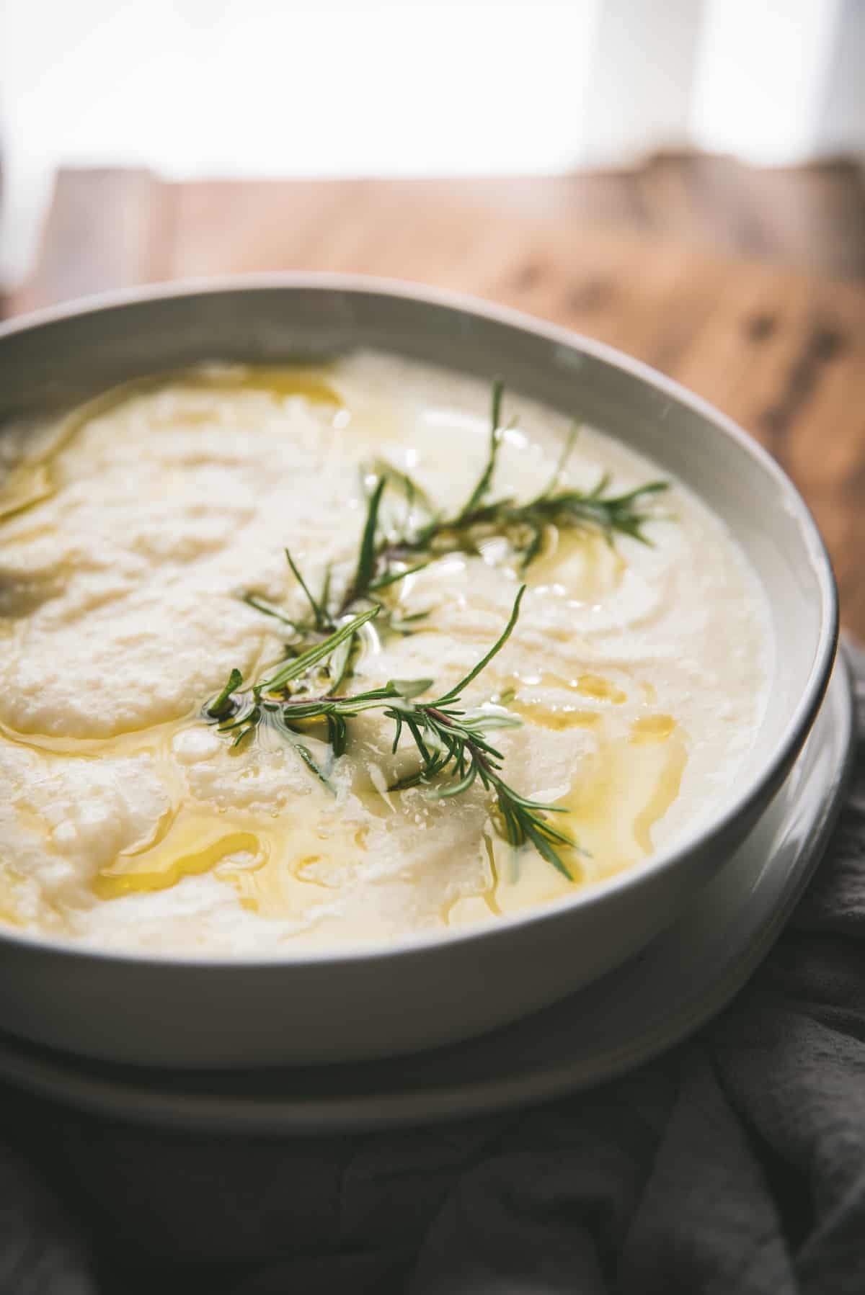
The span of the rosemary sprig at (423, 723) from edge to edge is 1.9 inches.
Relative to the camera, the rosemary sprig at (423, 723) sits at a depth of 14.5 inches.
